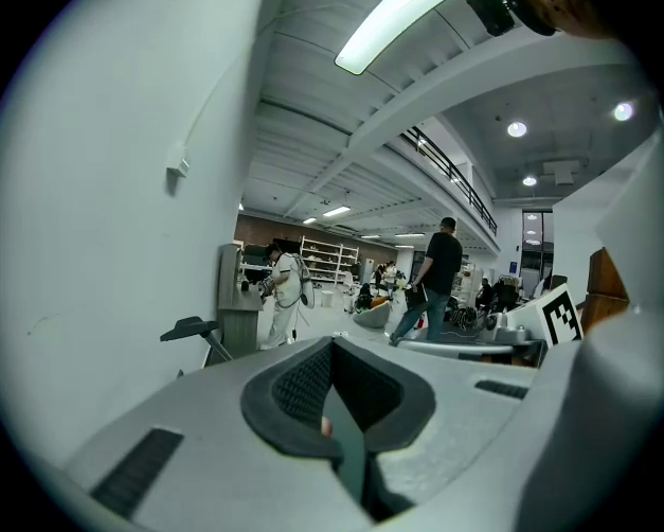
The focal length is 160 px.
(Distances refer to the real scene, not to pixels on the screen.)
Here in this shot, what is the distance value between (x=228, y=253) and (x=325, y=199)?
3.190m

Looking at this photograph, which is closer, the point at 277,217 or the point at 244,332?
the point at 244,332

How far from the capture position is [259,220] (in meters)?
4.932

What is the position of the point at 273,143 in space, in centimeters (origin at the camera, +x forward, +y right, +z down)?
(187.3, -83.7, -175.1)

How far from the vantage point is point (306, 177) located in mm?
2897

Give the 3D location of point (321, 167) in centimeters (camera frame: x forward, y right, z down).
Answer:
(247.8, -18.3, -168.5)

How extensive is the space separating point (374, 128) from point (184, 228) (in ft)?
5.458

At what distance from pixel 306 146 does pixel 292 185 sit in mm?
1581

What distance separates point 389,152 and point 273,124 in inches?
55.65

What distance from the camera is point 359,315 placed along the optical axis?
10.605 feet

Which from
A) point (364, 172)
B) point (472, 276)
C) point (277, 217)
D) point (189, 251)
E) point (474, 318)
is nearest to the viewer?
point (189, 251)

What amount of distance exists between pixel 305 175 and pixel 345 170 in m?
0.850

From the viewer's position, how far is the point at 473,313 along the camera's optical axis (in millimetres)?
2826

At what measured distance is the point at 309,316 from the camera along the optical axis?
3.259 meters

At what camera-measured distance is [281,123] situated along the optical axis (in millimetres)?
1250

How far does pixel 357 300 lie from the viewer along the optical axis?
3314 millimetres

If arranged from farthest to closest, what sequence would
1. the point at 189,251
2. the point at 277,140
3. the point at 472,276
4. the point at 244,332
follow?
the point at 472,276, the point at 277,140, the point at 244,332, the point at 189,251

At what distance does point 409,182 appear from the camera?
2058 millimetres

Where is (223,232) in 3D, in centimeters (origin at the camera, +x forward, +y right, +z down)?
(141.6, -108.9, -33.2)

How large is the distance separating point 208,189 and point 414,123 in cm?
165.2

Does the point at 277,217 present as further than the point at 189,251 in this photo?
Yes

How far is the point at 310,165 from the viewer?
8.005 ft

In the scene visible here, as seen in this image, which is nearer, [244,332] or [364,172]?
[244,332]
